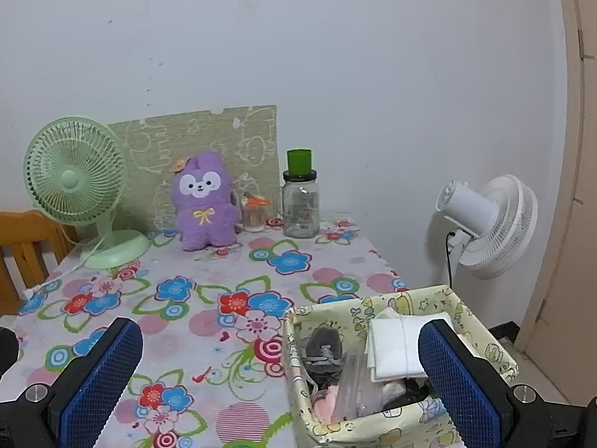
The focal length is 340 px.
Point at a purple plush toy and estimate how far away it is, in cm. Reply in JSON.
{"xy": [207, 218], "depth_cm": 69.6}
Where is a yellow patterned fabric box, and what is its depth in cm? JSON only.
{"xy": [418, 428], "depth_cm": 21.1}
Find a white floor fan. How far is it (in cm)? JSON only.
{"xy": [497, 218], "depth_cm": 72.1}
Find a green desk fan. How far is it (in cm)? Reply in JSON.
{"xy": [75, 171], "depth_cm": 52.4}
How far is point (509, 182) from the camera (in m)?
0.721
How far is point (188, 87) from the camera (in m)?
0.714
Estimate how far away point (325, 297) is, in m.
0.523
